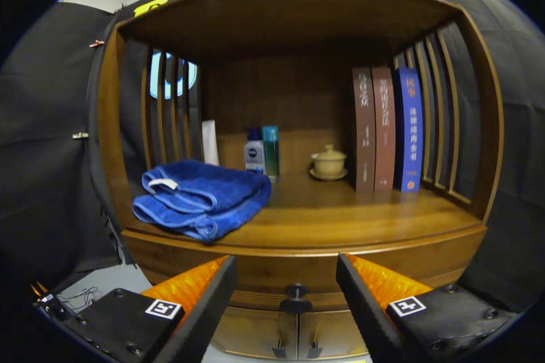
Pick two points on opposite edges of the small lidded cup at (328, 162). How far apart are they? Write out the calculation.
Actual size ≈ 7.2 cm
Opposite edges: (311, 162), (344, 162)
Size in pixels = 344 − 311 = 33 px
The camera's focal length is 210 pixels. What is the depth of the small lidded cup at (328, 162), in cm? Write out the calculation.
Distance from the camera = focal length × actual size ÷ size in pixels = 210 × 7.2 ÷ 33 = 45.8 cm
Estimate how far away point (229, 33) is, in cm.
31.8
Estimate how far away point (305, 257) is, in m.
0.206
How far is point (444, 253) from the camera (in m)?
0.190
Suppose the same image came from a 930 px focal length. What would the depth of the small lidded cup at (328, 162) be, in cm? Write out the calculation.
Distance from the camera = focal length × actual size ÷ size in pixels = 930 × 7.2 ÷ 33 = 202.9 cm
